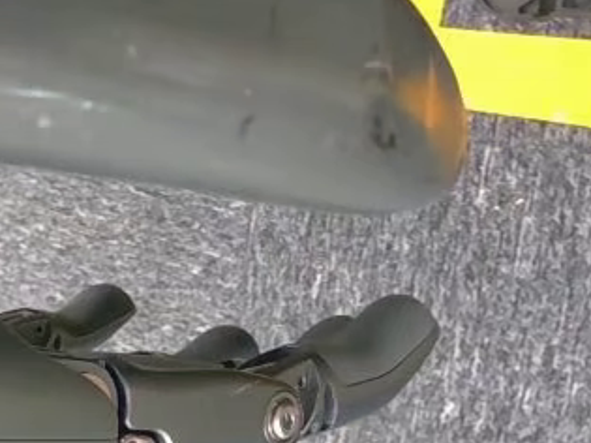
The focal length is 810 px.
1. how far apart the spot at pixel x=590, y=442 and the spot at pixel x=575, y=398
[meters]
About 0.030 m
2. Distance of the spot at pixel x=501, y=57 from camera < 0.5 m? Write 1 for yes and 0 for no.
0
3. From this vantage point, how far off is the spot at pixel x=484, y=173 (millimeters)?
About 618 mm
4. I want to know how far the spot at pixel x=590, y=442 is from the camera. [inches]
About 23.2 in
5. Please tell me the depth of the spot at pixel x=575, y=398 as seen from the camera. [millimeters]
About 595 mm
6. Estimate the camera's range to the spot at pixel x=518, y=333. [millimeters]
About 612 mm
